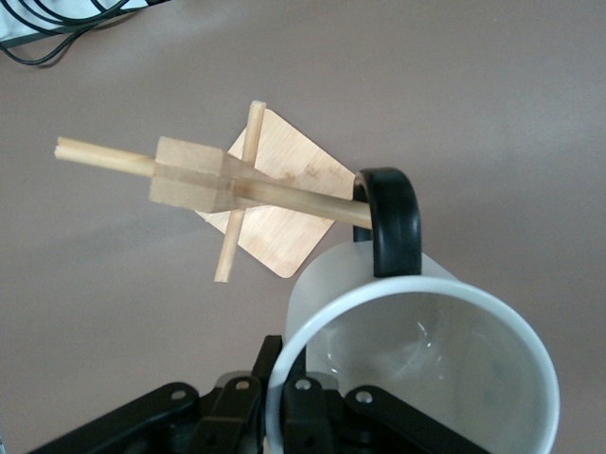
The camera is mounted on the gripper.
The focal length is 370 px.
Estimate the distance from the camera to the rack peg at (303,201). 16.2 centimetres
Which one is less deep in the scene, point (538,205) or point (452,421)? point (452,421)
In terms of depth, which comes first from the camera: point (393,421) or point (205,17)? point (393,421)
